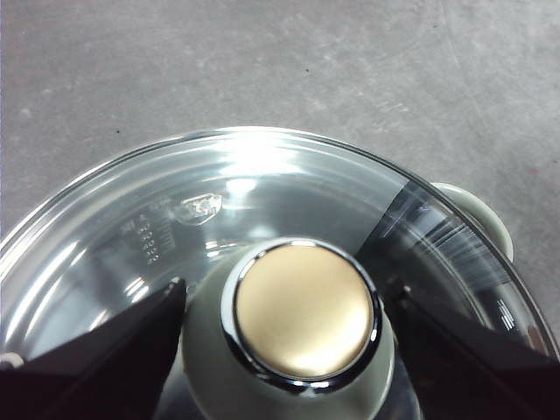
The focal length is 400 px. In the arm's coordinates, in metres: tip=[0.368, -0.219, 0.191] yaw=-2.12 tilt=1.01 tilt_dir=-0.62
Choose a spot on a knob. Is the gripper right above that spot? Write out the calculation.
Knob: pixel (301, 314)
Where the gripper would land: (286, 290)
Gap right in the picture ≈ 0.001 m
Gap up in the picture ≈ -0.017 m
Picture right, in the arm's axes = (cos(yaw), sin(yaw)) = (cos(-2.12), sin(-2.12)) = (-0.522, -0.853)
Picture up, in the arm's axes = (-sin(yaw), cos(yaw)) = (0.853, -0.522)
Move = gap right × picture right + gap up × picture up = 0.001 × (-0.522, -0.853) + (-0.017) × (0.853, -0.522) = (-0.015, 0.008) m
Target = tip + move = (0.368, -0.219) + (-0.015, 0.008) = (0.353, -0.211) m
Length of the move = √((-0.015)² + 0.008²) = 0.017 m
Lined up (within 0.02 m)? 0.017 < 0.02, so yes
